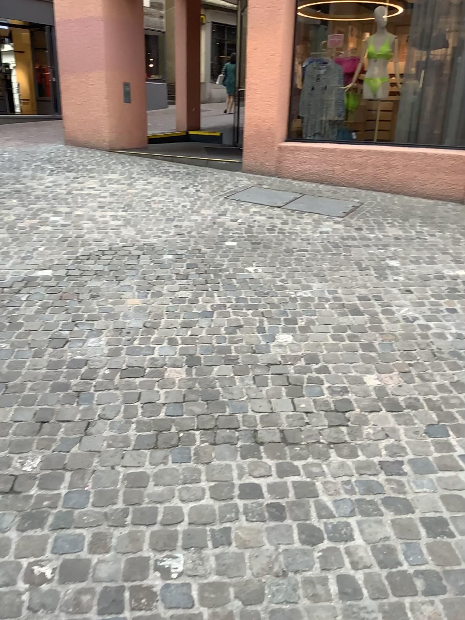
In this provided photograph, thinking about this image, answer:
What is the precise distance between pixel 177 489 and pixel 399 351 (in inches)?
59.3

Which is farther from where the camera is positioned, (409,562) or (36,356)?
(36,356)

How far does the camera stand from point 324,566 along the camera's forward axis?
1646 mm

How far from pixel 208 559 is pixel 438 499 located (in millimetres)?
875

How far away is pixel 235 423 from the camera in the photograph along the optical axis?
7.52 ft

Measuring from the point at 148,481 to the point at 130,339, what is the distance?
1.10 m

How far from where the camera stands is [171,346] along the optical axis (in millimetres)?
2867

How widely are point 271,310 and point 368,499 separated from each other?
154cm

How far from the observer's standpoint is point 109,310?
3.24 metres

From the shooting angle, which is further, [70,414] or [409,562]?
[70,414]

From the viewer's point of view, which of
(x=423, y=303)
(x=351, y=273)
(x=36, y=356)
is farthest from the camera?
(x=351, y=273)

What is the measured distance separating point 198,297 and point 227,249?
908mm

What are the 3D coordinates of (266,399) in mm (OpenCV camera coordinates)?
(166, 459, 2451)

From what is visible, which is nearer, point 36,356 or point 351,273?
point 36,356

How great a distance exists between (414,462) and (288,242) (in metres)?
2.59

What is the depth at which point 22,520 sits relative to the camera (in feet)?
5.87

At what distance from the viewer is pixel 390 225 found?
4918 millimetres

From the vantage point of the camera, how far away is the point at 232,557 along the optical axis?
5.51ft

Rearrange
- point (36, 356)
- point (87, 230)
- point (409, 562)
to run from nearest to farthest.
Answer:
point (409, 562)
point (36, 356)
point (87, 230)

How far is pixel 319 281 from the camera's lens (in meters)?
3.65

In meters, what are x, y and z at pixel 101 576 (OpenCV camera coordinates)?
(-0.41, 0.85, 1.61)

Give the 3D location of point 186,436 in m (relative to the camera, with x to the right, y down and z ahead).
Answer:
(-0.19, 0.57, 2.21)

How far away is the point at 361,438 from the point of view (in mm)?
2201
